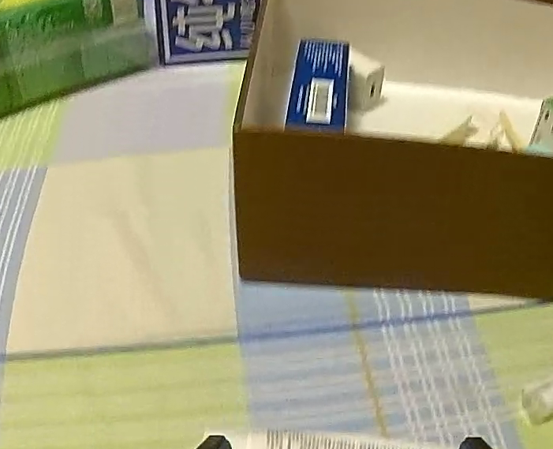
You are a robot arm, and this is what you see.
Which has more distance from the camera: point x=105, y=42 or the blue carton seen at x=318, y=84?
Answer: It's point x=105, y=42.
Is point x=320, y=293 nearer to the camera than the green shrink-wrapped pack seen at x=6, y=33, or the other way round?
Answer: Point x=320, y=293 is nearer.
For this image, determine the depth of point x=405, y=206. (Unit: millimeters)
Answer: 313 millimeters.
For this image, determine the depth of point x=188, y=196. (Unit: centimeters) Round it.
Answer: 43 centimeters from the camera.
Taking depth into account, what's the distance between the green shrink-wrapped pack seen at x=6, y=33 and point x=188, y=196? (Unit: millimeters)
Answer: Around 219 millimeters.
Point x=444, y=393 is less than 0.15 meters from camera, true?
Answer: No
